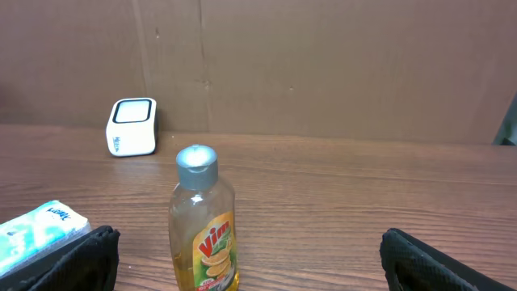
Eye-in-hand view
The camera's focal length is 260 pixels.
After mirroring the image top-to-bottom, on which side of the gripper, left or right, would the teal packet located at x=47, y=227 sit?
left
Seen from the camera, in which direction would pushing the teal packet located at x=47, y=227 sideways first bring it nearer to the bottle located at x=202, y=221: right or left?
right
